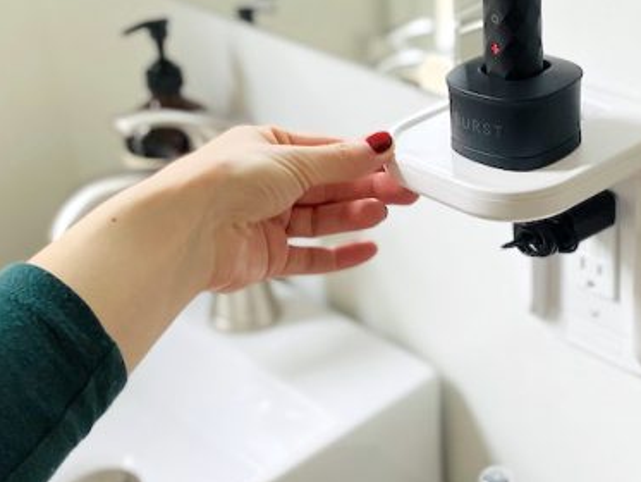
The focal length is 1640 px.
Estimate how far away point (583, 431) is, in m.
1.04
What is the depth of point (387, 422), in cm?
111.2
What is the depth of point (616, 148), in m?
0.85
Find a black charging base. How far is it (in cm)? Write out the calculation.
Pixel: (516, 116)
Edge pixels: (451, 116), (579, 114)
Size in the image = √((579 - 451)² + (116 - 114)²) = 128 px
Physical size ≈ 6.5 cm
Distance from the camera = focal length · physical size / size in the image = 1640 · 6.5 / 128 = 83.3 cm
